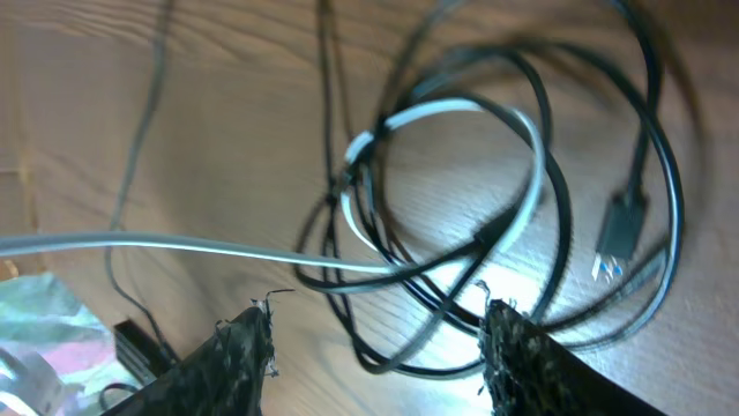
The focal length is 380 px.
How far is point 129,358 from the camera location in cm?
51.9

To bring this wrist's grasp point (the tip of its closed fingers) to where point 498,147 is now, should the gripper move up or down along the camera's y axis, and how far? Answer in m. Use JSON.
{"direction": "up", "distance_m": 0.067}

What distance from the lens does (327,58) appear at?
25.6cm

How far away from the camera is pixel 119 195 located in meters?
0.49

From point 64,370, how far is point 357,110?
3.403ft

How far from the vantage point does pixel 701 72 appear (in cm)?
15.2

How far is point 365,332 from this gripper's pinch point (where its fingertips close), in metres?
0.20

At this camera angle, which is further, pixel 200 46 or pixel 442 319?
pixel 200 46

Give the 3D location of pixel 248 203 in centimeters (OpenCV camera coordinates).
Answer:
(-10.5, -0.2, 33.6)

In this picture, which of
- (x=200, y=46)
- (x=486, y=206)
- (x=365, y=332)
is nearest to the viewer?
(x=486, y=206)

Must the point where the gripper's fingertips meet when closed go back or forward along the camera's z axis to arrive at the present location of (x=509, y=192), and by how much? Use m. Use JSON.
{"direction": "forward", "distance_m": 0.110}

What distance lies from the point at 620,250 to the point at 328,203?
18.4 cm

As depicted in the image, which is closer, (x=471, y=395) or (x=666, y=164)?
(x=666, y=164)

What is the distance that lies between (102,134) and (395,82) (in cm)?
43.7

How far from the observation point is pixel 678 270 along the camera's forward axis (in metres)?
0.17

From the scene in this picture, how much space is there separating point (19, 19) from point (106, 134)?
0.29 metres

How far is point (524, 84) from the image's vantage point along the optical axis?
190mm

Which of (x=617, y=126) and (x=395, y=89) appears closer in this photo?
(x=617, y=126)

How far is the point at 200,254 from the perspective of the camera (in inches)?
15.69

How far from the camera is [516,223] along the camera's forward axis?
206 millimetres

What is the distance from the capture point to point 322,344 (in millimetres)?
316

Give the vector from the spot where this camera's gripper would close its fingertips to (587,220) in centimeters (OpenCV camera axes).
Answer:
(11.1, -2.8, 9.1)

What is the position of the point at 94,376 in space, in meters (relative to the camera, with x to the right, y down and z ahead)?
(-0.685, 0.428, 0.934)

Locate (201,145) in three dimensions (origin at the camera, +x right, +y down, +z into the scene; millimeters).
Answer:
(-158, -59, 360)

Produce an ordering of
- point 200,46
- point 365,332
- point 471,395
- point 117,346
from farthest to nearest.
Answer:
point 117,346 → point 200,46 → point 365,332 → point 471,395

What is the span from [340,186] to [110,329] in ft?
1.84

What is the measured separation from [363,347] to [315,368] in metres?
0.07
